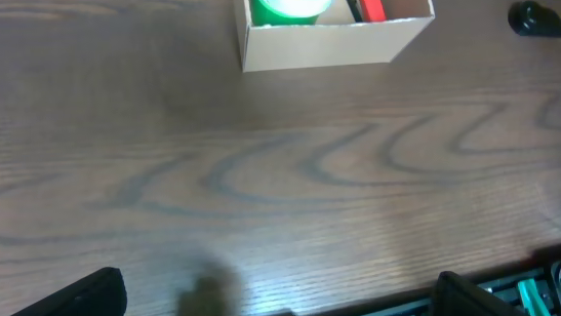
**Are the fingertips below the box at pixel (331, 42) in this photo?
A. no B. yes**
B

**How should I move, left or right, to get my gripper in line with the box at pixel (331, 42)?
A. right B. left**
A

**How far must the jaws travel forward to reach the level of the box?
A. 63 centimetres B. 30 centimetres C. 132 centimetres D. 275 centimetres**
B

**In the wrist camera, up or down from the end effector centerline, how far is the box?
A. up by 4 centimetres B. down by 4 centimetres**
A

